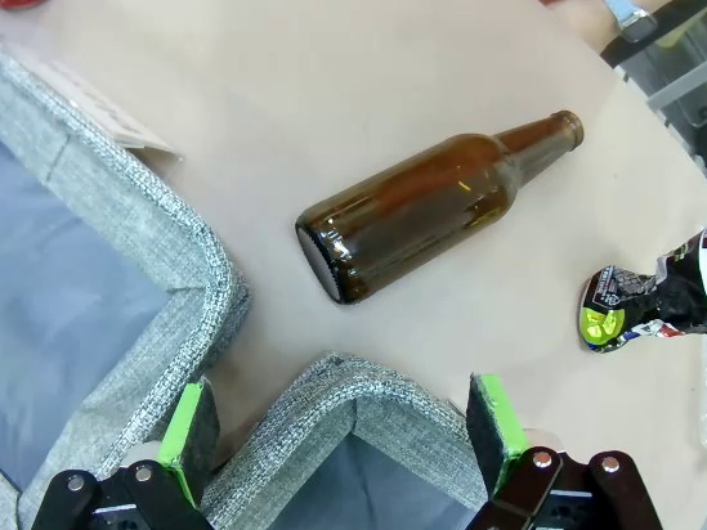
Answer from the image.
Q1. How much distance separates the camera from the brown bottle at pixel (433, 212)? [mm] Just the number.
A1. 231

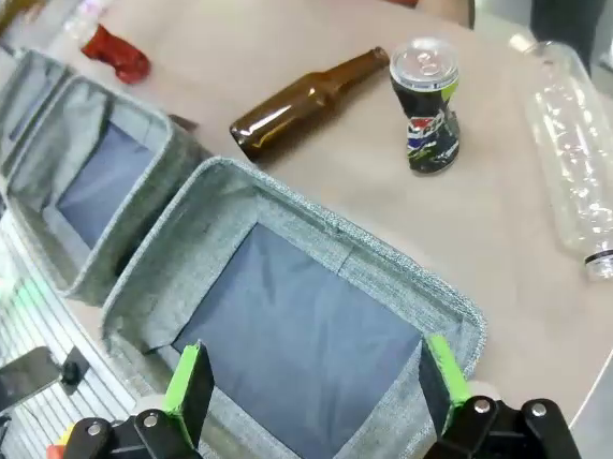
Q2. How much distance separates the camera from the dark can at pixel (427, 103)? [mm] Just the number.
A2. 284

